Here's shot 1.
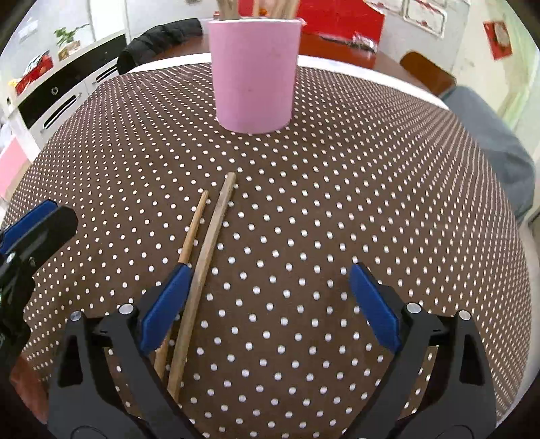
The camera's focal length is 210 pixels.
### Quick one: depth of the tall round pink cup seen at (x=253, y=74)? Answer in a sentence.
The camera is separated from the tall round pink cup seen at (x=253, y=74) by 140 mm.

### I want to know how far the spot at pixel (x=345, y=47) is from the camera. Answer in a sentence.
As far as I can tell, the spot at pixel (x=345, y=47) is 549 mm from the camera.

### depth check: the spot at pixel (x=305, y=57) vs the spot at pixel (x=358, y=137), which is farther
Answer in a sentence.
Depth comparison of the spot at pixel (x=305, y=57) and the spot at pixel (x=358, y=137): the farther is the spot at pixel (x=305, y=57).

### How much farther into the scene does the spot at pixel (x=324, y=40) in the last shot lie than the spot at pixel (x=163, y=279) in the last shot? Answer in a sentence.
Seen from the camera, the spot at pixel (x=324, y=40) in the last shot lies further off than the spot at pixel (x=163, y=279) in the last shot by about 481 mm.

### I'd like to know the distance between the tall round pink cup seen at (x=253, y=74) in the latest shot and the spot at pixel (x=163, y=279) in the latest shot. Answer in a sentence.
The spot at pixel (x=163, y=279) in the latest shot lies at a distance from the tall round pink cup seen at (x=253, y=74) in the latest shot of about 161 mm.

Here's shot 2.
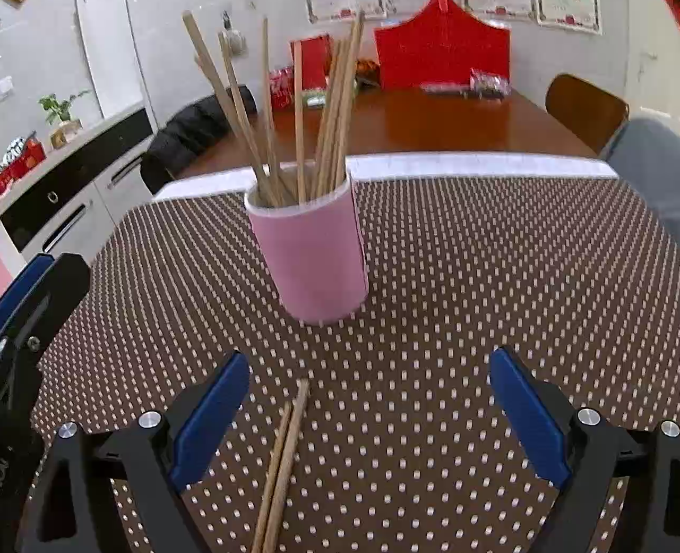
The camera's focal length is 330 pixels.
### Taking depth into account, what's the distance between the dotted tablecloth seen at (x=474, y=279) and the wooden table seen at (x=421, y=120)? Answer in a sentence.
The distance separating the dotted tablecloth seen at (x=474, y=279) and the wooden table seen at (x=421, y=120) is roughly 472 mm.

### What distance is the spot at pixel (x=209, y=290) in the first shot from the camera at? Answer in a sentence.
The distance from the camera to the spot at pixel (x=209, y=290) in the first shot comes out to 110 mm.

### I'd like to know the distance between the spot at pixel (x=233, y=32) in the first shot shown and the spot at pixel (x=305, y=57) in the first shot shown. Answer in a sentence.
The estimated distance from the spot at pixel (x=305, y=57) in the first shot shown to the spot at pixel (x=233, y=32) in the first shot shown is 333 mm.

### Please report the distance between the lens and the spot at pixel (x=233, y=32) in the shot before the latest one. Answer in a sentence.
The range from the camera to the spot at pixel (x=233, y=32) in the shot before the latest one is 109 mm.

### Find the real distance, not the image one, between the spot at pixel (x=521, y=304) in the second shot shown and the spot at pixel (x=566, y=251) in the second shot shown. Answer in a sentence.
The segment joining the spot at pixel (x=521, y=304) in the second shot shown and the spot at pixel (x=566, y=251) in the second shot shown has a length of 97 mm.

